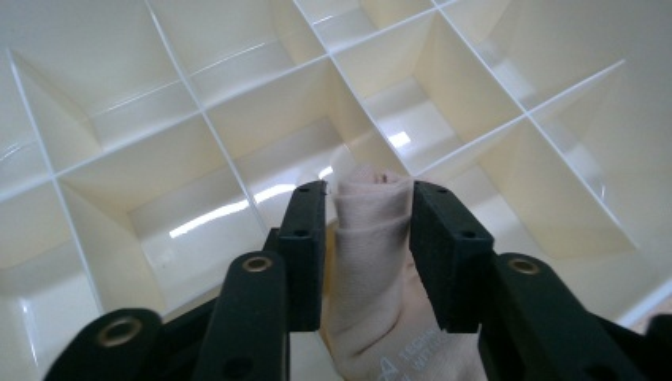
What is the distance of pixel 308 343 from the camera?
5.97 inches

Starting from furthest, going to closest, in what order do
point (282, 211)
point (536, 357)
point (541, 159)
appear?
point (282, 211)
point (541, 159)
point (536, 357)

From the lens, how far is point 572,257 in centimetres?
15.8

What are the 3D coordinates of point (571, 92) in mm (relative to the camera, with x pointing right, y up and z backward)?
(102, 43, -148)

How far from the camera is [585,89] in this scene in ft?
0.52

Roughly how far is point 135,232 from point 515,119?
17.7 cm

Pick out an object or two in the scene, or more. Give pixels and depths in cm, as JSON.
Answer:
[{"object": "beige cloth roll", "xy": [373, 238], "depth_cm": 10.2}]

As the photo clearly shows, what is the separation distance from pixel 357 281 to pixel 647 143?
15.3 centimetres

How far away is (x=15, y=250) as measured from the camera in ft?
0.48

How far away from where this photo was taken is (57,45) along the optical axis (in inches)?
6.03

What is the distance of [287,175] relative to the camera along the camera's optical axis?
0.579 ft

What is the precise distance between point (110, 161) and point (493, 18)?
20.1cm

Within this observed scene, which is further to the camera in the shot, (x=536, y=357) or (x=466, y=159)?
(x=466, y=159)

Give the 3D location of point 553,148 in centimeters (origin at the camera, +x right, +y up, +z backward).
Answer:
(8.6, 1.7, -13.6)

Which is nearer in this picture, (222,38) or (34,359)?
(34,359)

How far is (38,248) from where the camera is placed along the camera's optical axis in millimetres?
154

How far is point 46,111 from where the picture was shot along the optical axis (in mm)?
144

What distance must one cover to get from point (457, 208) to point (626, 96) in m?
0.13
